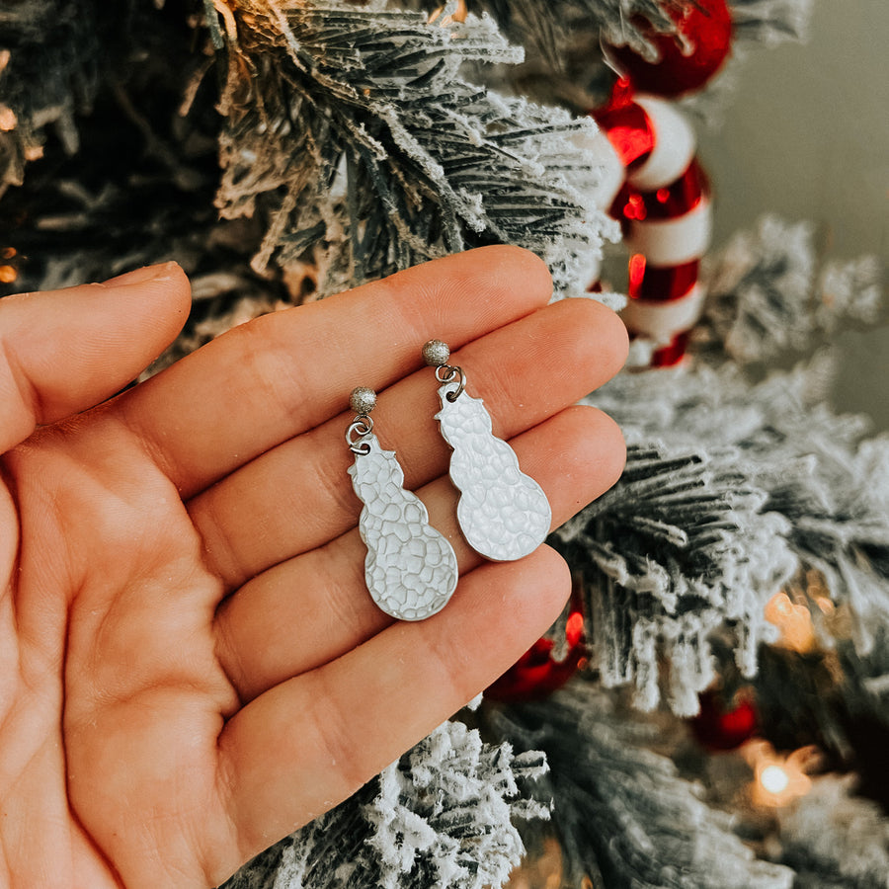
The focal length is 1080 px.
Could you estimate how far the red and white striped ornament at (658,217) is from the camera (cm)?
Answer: Roughly 29.4 centimetres.
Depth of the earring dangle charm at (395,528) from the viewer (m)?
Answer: Looks like 0.217 metres.
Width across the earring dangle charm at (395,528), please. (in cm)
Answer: Around 1.4 centimetres, I'd say.
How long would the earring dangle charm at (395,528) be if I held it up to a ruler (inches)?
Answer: It's 1.9 inches long.
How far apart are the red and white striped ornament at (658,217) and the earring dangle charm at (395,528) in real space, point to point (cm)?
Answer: Roughly 12.9 centimetres in a straight line.
